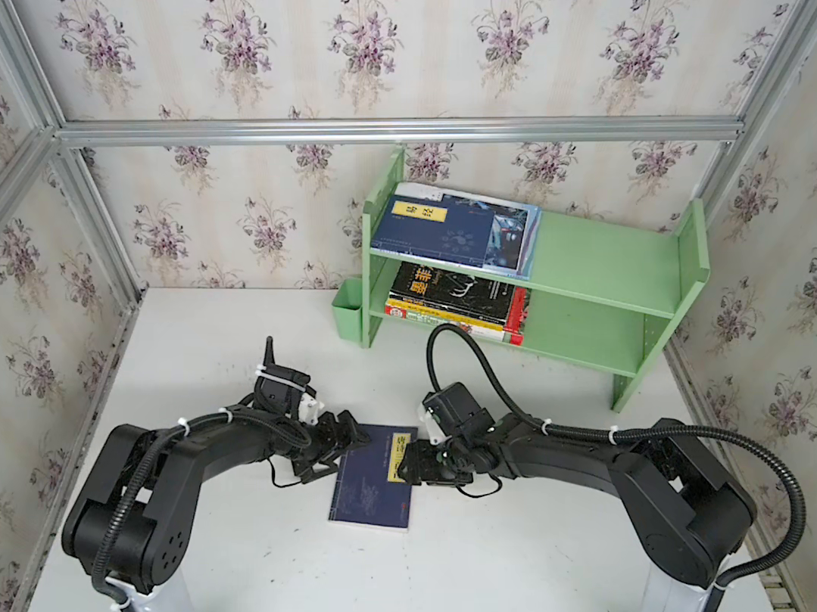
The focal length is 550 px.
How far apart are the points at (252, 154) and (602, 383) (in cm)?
81.3
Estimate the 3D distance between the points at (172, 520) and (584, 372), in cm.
86.4
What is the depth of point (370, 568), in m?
0.852
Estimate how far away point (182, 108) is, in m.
1.008
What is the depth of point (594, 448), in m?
0.566
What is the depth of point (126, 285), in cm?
121.4
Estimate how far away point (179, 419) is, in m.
0.554
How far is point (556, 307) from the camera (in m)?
1.041
